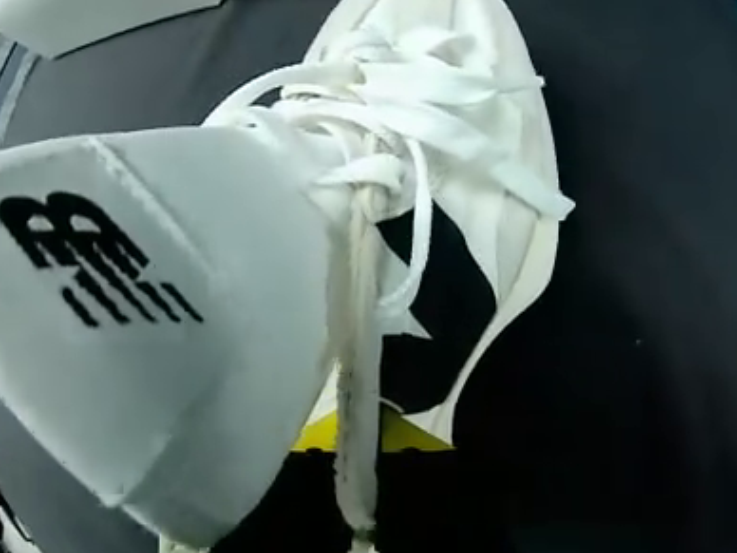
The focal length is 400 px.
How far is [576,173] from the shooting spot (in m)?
0.166

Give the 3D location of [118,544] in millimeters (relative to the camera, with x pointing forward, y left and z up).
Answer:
(245, 222, -244)

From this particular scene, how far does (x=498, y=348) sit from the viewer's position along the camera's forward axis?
0.171 m

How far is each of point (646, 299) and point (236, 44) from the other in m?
0.300

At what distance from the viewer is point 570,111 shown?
169mm

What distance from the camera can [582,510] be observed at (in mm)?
149

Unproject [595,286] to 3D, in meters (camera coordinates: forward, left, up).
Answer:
(0.160, -0.103, -0.005)

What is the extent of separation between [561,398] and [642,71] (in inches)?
6.91

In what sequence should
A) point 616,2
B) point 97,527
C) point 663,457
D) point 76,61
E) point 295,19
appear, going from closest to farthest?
point 663,457
point 616,2
point 295,19
point 97,527
point 76,61

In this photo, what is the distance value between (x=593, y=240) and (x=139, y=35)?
416mm

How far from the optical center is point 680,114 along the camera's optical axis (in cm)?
14.9

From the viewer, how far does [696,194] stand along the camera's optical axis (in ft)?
0.475

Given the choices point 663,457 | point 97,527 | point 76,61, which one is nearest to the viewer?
point 663,457

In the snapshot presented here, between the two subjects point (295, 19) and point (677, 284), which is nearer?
point (677, 284)

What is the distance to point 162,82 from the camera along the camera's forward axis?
0.265 m

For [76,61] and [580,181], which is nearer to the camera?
[580,181]

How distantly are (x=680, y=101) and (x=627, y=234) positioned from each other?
8.7 centimetres

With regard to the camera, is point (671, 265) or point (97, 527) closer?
point (671, 265)

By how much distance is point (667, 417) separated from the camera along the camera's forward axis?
0.141 m

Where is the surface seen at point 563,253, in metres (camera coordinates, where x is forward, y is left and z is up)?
(0.166, -0.088, 0.010)

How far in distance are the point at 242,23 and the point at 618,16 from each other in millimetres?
257

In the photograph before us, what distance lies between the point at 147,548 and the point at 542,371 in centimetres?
32.2

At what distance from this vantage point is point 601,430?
152 millimetres
